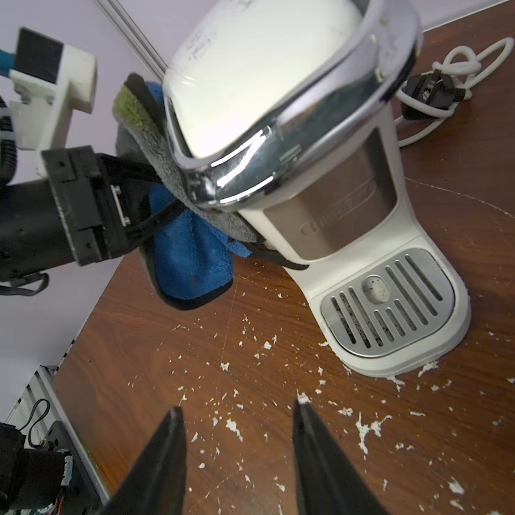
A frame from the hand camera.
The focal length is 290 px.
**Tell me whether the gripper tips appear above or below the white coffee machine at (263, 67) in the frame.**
below

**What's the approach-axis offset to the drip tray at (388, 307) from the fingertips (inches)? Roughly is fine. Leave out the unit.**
6

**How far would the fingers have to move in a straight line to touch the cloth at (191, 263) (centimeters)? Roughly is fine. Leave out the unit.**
15

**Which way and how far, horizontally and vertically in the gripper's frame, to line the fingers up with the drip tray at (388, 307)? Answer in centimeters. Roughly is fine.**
14 right and 6 down

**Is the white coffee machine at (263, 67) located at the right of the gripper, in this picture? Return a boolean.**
true

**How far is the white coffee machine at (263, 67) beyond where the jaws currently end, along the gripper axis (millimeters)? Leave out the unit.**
81

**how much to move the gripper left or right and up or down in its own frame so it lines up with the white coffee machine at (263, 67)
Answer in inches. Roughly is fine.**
1 right and 4 up

